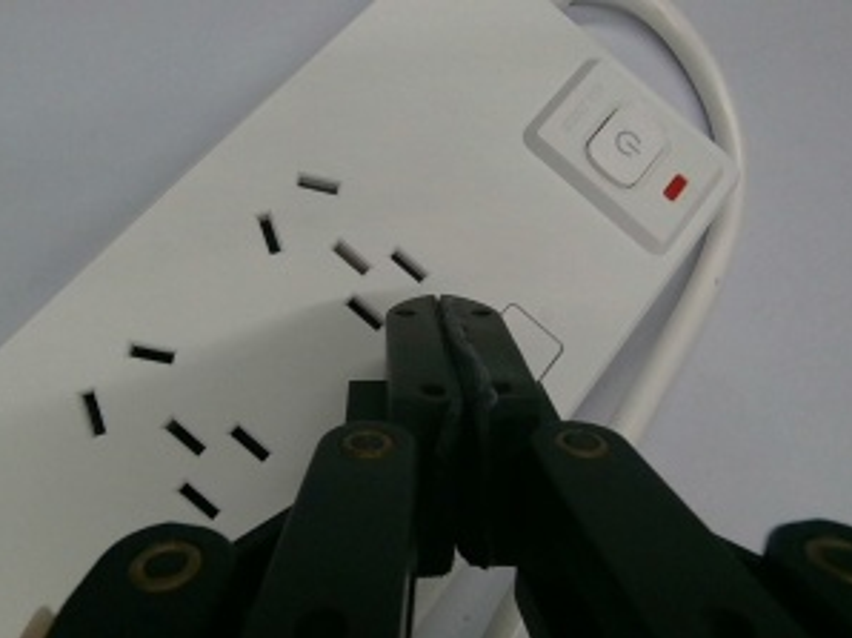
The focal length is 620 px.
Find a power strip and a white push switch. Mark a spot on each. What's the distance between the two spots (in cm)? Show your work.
Power strip: pixel (464, 164), depth ≈ 12.4 cm
White push switch: pixel (627, 141), depth ≈ 12.8 cm
Offset in the image plane ≈ 3.5 cm
Depth offset = 12.8 − 12.4 = 0.4 cm
Straight-line distance = √(offset in the image plane² + depth offset²) = √(3.5² + 0.4²) = 3.5 cm
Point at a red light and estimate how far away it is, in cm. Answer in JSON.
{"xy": [673, 190], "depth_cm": 12.9}
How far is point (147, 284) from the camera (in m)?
0.110
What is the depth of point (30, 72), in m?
0.138
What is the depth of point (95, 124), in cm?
13.8
